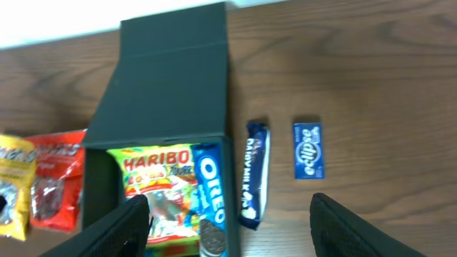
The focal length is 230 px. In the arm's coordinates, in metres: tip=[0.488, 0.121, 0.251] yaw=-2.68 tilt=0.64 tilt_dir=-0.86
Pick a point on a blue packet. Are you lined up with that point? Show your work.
Blue packet: pixel (254, 186)
Going straight down, the gripper lands at: (258, 184)
Gap right in the picture: about -0.006 m
Gap up in the picture: about -0.003 m
Picture right, in the arm's axes = (cos(yaw), sin(yaw)) = (cos(-2.68), sin(-2.68)) = (-0.895, -0.445)
Picture up, in the arm's axes = (-sin(yaw), cos(yaw)) = (0.445, -0.895)
Move = gap right * picture right + gap up * picture up = -0.006 * (-0.895, -0.445) + (-0.003) * (0.445, -0.895) = (0.004, 0.005) m
New position = tip + move = (0.488, 0.121) + (0.004, 0.005) = (0.492, 0.126) m
Distance to move = sqrt(0.004^2 + 0.005^2) = 0.006 m
Lined up (within 0.02 m)? 0.006 < 0.02, so yes
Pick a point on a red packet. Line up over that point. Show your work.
Red packet: pixel (58, 184)
Going straight down, the gripper lands at: (258, 184)
Gap right in the picture: about -0.313 m
Gap up in the picture: about -0.004 m
Picture right, in the arm's axes = (cos(yaw), sin(yaw)) = (cos(-2.68), sin(-2.68)) = (-0.895, -0.445)
Picture up, in the arm's axes = (-sin(yaw), cos(yaw)) = (0.445, -0.895)
Move = gap right * picture right + gap up * picture up = -0.313 * (-0.895, -0.445) + (-0.004) * (0.445, -0.895) = (0.278, 0.143) m
New position = tip + move = (0.488, 0.121) + (0.278, 0.143) = (0.766, 0.264) m
Distance to move = sqrt(0.278^2 + 0.143^2) = 0.313 m
Already lined up (within 0.02 m)? 0.313 >= 0.02, so no
